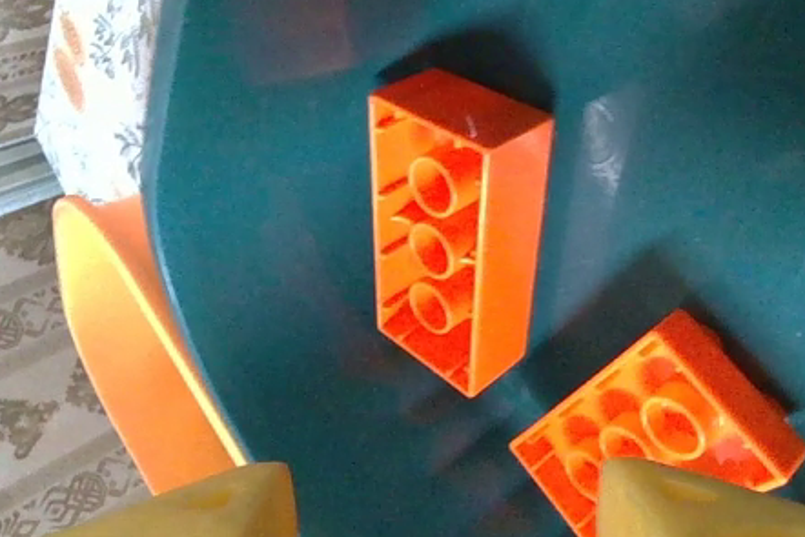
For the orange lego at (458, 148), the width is four centimetres.
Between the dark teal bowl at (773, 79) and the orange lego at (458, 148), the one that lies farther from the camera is the orange lego.
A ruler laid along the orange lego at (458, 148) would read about seven centimetres.
